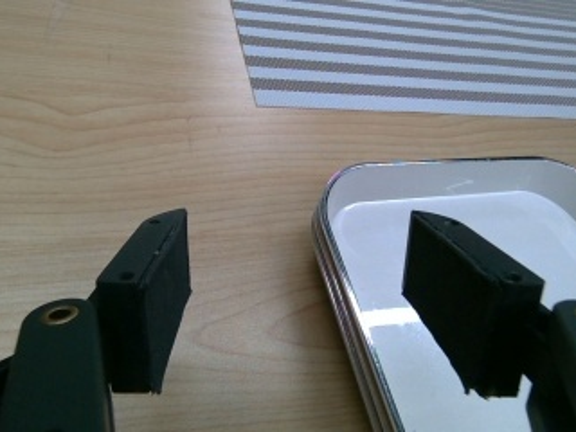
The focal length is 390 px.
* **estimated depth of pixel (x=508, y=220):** 20.3 cm
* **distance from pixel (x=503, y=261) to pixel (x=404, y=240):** 10.1 cm
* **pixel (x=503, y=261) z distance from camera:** 7.8 cm
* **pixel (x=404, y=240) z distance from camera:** 17.9 cm
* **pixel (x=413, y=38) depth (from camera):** 31.3 cm
